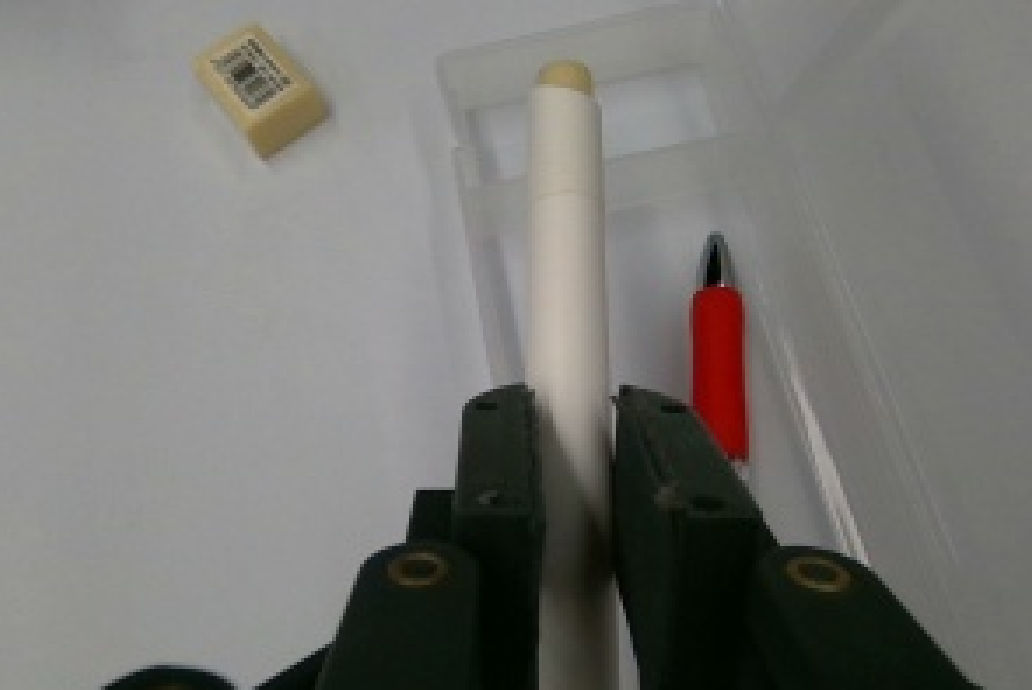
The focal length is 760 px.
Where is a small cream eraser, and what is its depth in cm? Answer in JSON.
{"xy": [264, 89], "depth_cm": 19.9}
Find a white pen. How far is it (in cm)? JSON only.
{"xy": [568, 236], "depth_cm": 9.7}
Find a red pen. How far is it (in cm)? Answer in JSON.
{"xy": [715, 366], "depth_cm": 15.8}
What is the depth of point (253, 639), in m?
0.161
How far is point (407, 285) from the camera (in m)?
0.188
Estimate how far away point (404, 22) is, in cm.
22.1
